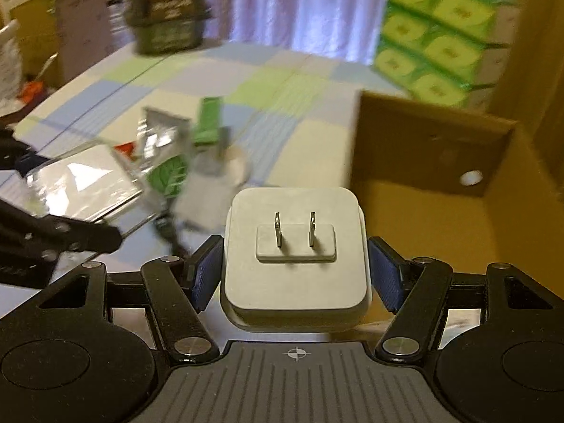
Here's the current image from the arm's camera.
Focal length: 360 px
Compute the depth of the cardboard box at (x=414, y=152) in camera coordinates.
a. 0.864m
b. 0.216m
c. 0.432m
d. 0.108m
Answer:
c.
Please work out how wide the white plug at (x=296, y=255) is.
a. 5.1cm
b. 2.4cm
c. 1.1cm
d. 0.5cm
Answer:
a.
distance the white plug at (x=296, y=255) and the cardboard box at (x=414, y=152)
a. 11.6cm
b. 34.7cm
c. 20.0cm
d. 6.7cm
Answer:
b.
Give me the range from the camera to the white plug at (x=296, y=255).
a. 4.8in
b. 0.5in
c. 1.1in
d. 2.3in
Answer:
a.
